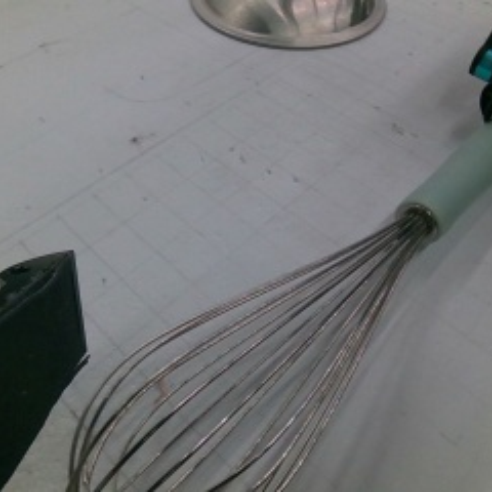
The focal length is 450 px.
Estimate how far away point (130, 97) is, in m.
0.263
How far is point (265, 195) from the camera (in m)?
0.220
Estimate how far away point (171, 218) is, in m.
0.210
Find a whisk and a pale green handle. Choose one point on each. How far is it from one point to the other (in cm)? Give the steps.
Whisk: at (210, 413), depth ~ 15.8 cm
Pale green handle: at (486, 156), depth ~ 21.3 cm
Offset in the image plane ~ 16.4 cm
Depth offset = 21.3 - 15.8 = 5.5 cm
Straight-line distance = sqrt(offset in the image plane**2 + depth offset**2) = sqrt(16.4**2 + 5.5**2) = 17.3 cm
